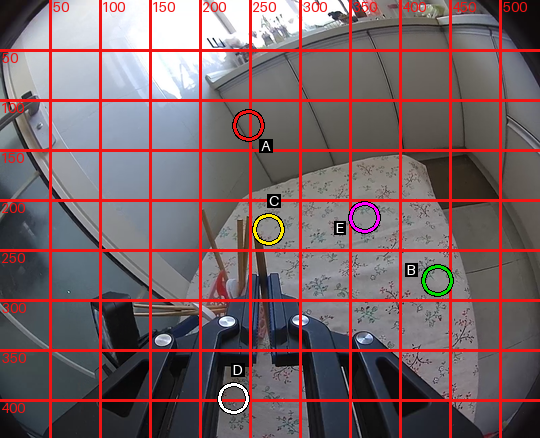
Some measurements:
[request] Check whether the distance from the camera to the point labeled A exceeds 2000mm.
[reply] Nope
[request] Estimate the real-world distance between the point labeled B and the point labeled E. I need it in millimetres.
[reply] ~223mm
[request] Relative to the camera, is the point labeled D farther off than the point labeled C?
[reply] Nope
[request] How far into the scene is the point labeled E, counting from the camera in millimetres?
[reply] ~428mm
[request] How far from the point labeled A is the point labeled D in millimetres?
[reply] ~1143mm
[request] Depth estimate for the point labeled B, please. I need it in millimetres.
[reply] ~244mm
